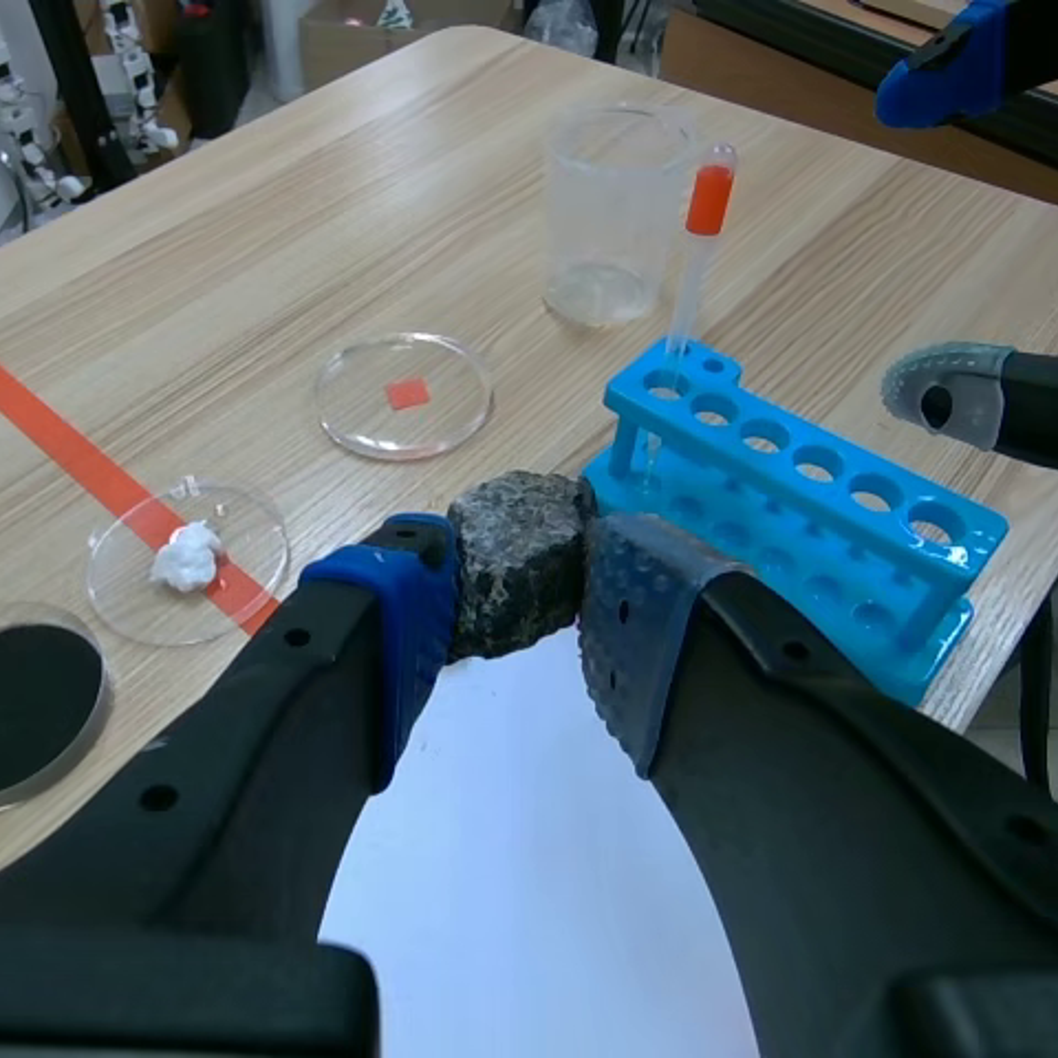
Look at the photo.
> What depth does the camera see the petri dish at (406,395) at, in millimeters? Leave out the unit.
450
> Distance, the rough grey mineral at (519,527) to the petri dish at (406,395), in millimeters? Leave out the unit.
316
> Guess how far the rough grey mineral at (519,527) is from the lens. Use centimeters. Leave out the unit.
14.4
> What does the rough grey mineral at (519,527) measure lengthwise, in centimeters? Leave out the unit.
3.0
